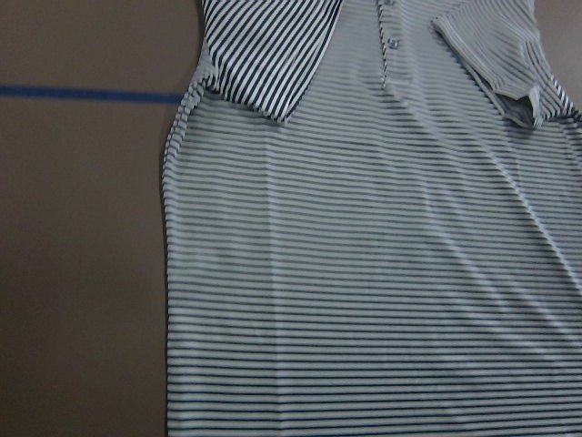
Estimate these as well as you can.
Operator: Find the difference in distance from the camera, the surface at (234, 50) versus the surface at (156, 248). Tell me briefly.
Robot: Something like 0.054 metres.
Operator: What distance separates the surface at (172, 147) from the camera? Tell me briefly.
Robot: About 0.348 metres from the camera.
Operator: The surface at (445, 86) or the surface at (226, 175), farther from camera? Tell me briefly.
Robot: The surface at (445, 86) is deeper.
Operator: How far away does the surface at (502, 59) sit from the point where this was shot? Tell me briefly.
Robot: Close to 0.472 metres.
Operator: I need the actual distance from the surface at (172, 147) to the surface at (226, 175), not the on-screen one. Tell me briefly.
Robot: About 0.050 metres.
